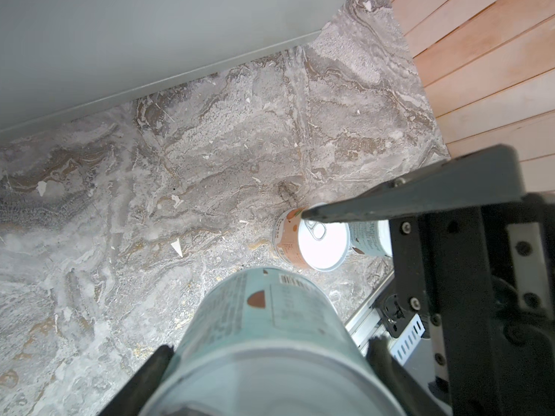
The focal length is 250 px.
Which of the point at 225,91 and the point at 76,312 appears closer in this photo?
the point at 76,312

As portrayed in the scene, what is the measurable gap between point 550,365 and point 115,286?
0.992 ft

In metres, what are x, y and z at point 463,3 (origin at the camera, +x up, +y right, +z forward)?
(0.351, 0.340, 0.482)

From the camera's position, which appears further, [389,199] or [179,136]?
[179,136]

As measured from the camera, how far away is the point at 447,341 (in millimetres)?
130

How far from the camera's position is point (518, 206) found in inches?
4.33

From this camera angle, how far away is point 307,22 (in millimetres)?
326

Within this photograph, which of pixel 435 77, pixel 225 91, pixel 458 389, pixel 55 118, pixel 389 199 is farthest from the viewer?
pixel 435 77

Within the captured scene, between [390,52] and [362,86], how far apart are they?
0.108 meters

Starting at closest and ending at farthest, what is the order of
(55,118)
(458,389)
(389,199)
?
(389,199) < (458,389) < (55,118)

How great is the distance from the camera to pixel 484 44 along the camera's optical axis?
0.487m

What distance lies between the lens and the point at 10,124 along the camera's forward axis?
0.655ft

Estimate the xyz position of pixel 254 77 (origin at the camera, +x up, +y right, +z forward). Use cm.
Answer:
(16.4, -3.2, 33.9)

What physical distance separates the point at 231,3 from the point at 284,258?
253 mm

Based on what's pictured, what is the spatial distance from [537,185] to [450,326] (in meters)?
0.596

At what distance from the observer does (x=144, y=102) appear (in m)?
0.271

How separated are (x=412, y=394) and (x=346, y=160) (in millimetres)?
362

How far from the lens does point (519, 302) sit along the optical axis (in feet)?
0.360

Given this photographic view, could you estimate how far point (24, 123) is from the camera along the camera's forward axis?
0.207 metres

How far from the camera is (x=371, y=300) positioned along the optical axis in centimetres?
40.3

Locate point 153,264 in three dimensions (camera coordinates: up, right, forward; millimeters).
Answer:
(-56, -132, 261)

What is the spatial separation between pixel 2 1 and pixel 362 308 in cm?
45.2

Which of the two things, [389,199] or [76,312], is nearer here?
[389,199]
